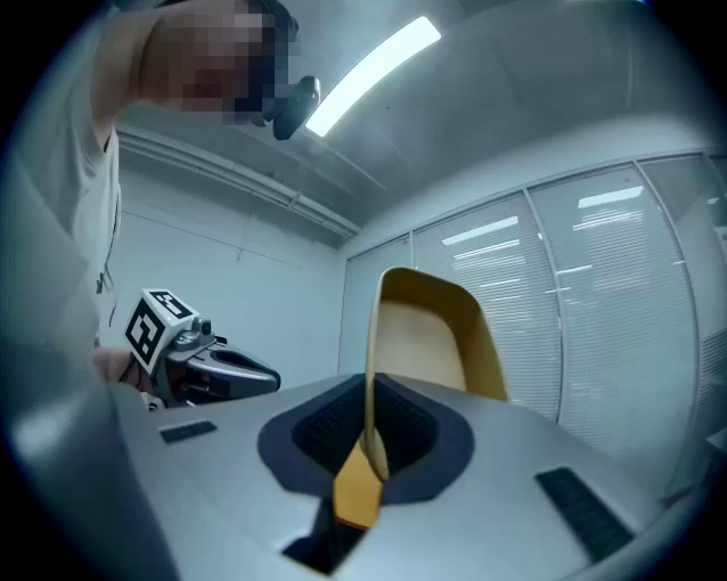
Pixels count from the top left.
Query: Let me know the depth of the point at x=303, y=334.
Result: The depth is 77.9 in.
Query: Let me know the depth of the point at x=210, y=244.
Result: The depth is 60.1 in.
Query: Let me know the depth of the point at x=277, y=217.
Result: The depth is 82.6 in.
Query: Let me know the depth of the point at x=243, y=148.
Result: The depth is 63.4 in.
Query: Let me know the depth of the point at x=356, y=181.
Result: The depth is 89.4 in.
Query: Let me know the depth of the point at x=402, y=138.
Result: The depth is 66.4 in.
